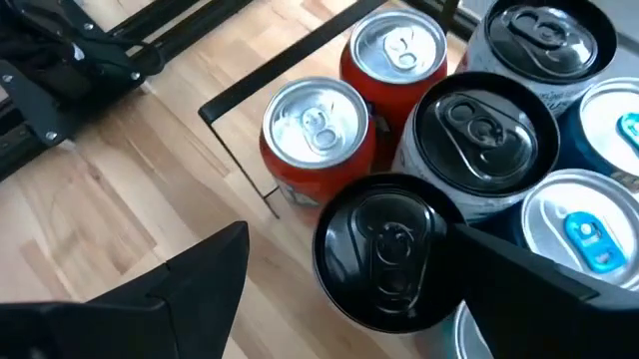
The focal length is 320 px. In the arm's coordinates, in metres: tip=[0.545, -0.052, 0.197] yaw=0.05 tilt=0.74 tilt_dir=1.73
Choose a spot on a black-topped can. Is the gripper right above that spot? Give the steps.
Black-topped can: at (387, 248)
Spot straight below the gripper: (357, 237)
Gap right in the picture ~ 0.011 m
Gap up in the picture ~ -0.005 m
Picture right, in the arm's axes = (cos(yaw), sin(yaw)) = (cos(0.05), sin(0.05)) = (0.999, 0.050)
Picture up, in the arm's axes = (-sin(yaw), cos(yaw)) = (-0.050, 0.999)
Move = gap right * picture right + gap up * picture up = 0.011 * (0.999, 0.050) + (-0.005) * (-0.050, 0.999) = (0.011, -0.004) m
Target = tip + move = (0.545, -0.052) + (0.011, -0.004) = (0.556, -0.056) m
Distance to move = sqrt(0.011**2 + (-0.004)**2) = 0.012 m
Lined up (within 0.02 m)? 0.012 < 0.02, so yes
